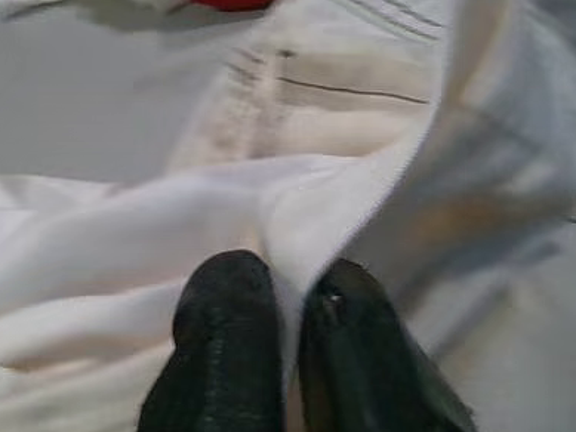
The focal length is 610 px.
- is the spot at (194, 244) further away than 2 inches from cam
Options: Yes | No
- Yes
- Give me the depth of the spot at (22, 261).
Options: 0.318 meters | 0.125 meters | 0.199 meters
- 0.125 meters
